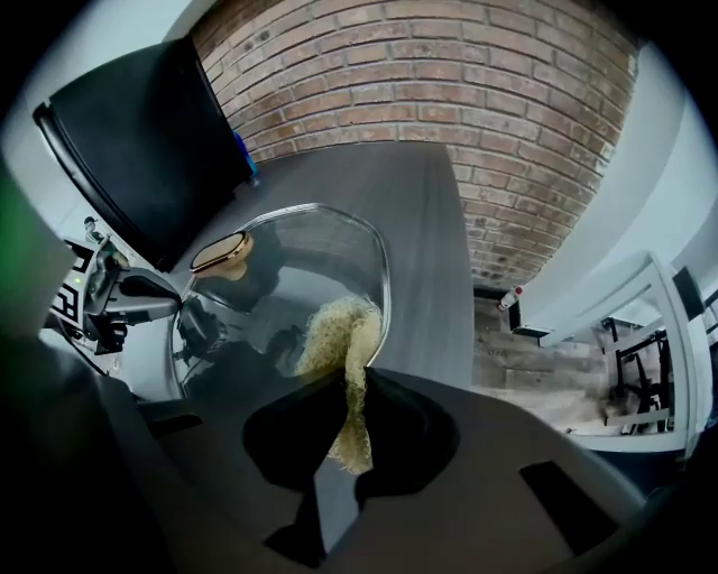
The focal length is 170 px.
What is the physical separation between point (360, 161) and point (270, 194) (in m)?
0.22

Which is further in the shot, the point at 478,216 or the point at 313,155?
the point at 478,216

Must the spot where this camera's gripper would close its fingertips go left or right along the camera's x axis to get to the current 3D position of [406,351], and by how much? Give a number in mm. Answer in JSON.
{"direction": "right", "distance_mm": 45}

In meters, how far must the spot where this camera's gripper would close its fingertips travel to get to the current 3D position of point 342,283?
0.08

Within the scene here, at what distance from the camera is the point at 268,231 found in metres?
0.24

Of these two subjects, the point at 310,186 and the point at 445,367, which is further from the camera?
the point at 310,186

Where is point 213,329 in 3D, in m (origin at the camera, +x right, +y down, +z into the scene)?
(-0.168, 0.054, 0.160)

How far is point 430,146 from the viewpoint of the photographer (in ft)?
1.22

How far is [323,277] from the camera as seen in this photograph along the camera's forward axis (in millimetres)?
175

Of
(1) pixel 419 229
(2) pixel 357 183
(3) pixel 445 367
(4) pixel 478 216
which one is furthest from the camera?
(4) pixel 478 216

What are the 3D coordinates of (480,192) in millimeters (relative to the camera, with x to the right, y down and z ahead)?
(420, -308, 457)

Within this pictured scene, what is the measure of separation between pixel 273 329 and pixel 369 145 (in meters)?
0.55

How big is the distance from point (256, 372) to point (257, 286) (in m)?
0.10

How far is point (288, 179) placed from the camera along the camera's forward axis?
1.212 ft

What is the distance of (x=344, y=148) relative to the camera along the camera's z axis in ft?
1.46

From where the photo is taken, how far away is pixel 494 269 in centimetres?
69.8

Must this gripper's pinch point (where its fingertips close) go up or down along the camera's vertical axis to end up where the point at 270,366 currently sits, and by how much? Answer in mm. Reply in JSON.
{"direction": "down", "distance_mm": 20}

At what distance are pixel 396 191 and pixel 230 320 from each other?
294 mm

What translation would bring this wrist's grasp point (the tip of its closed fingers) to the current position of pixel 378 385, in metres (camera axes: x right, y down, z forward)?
(0.019, 0.001, -0.025)

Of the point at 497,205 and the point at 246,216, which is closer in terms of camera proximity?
the point at 246,216

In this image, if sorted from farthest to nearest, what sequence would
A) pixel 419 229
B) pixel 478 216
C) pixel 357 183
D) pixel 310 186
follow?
pixel 478 216, pixel 310 186, pixel 357 183, pixel 419 229

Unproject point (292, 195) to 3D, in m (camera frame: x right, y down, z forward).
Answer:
(-0.131, -0.178, 0.309)

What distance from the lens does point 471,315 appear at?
12.7 cm

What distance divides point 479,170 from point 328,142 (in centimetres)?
50.4

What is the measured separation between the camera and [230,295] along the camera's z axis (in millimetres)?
184

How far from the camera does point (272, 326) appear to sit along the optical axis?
153 millimetres
